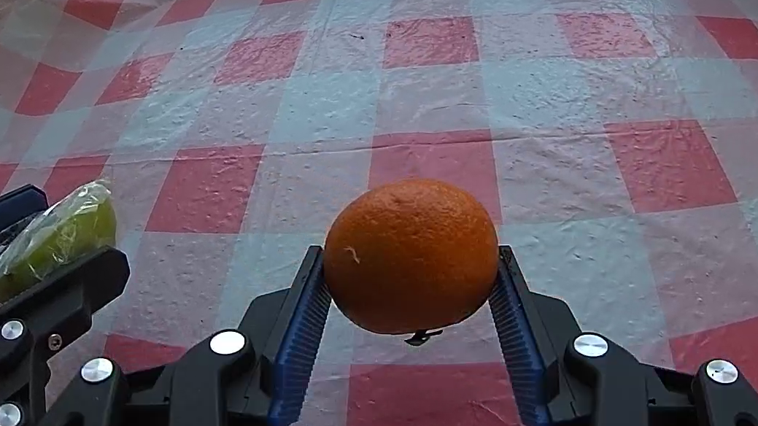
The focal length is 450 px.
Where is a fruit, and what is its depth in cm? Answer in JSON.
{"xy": [408, 262], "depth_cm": 9.5}
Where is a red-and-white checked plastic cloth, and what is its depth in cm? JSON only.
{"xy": [664, 31], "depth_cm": 26.2}
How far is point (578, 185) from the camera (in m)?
0.185
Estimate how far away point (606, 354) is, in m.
0.072
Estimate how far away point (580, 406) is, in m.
0.064
